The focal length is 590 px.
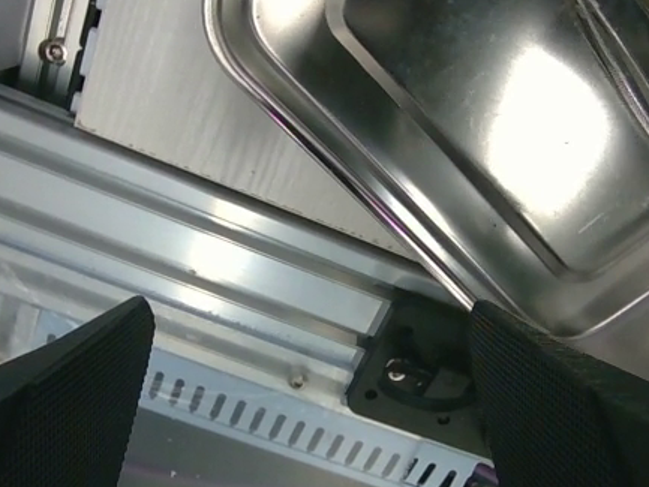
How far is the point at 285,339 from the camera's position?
288 millimetres

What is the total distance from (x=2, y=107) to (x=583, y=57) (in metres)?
0.241

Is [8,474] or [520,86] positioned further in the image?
[520,86]

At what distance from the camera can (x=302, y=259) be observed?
0.892 feet

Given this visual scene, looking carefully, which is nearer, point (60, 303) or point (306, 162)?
point (306, 162)

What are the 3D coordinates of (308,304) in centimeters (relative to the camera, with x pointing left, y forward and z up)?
(0.8, 28.1, -2.9)

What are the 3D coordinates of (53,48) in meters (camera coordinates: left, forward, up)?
(0.132, 0.280, 0.095)

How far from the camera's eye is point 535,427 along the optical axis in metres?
0.110

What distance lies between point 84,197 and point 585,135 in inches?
8.55

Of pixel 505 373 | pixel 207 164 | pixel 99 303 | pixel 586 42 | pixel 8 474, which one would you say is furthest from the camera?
pixel 99 303

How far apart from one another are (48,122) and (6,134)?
0.020 m

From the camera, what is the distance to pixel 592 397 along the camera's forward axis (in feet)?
0.292

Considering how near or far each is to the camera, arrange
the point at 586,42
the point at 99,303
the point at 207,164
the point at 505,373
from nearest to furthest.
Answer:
the point at 505,373
the point at 586,42
the point at 207,164
the point at 99,303

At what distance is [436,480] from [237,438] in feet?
0.370

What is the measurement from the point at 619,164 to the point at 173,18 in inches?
7.59

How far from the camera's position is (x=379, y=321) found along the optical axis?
0.283 m

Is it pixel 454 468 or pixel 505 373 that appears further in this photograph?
pixel 454 468

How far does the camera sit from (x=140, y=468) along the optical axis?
327 millimetres

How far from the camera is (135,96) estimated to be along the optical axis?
0.242 metres

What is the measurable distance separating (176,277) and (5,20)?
0.456ft

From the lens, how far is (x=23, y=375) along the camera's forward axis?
96mm

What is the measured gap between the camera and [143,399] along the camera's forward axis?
305mm

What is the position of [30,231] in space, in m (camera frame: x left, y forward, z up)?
(0.136, 0.267, 0.006)
